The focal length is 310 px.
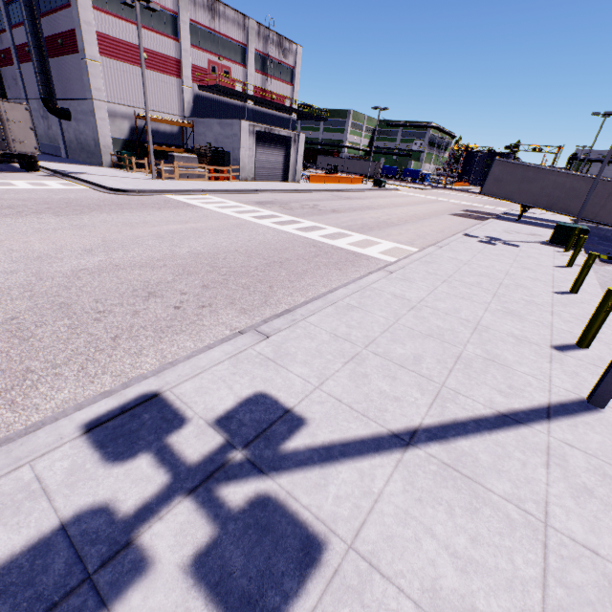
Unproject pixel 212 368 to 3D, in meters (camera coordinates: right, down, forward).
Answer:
(-1.24, 0.84, 4.08)

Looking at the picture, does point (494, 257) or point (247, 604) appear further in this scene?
point (494, 257)

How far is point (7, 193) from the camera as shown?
540 inches

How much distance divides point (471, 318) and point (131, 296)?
706 cm

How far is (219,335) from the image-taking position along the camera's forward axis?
5309 mm

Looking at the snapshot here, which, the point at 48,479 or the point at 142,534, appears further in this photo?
the point at 48,479

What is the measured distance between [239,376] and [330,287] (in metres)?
4.39

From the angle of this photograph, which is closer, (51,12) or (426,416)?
(426,416)

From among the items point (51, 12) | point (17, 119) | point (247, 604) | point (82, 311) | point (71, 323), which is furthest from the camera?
point (51, 12)

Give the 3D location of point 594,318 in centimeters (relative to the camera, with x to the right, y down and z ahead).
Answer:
(525, 24, 557)

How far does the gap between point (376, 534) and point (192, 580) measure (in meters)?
1.39

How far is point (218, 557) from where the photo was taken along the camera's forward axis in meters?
2.21

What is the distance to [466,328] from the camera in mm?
6012

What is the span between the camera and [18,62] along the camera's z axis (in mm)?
30766

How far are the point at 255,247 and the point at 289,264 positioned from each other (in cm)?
190

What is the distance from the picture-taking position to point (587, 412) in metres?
4.12

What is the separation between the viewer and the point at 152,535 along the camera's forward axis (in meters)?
2.29

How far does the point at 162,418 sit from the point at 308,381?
1.77 metres

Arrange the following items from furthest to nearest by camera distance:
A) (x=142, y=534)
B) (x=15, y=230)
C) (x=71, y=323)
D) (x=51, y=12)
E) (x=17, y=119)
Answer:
(x=51, y=12) → (x=17, y=119) → (x=15, y=230) → (x=71, y=323) → (x=142, y=534)

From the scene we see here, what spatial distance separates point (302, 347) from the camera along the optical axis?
4.77 m

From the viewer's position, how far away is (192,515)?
244cm

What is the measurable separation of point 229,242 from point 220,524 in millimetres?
9292

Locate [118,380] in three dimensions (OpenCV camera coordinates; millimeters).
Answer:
(-2499, 986, 4070)
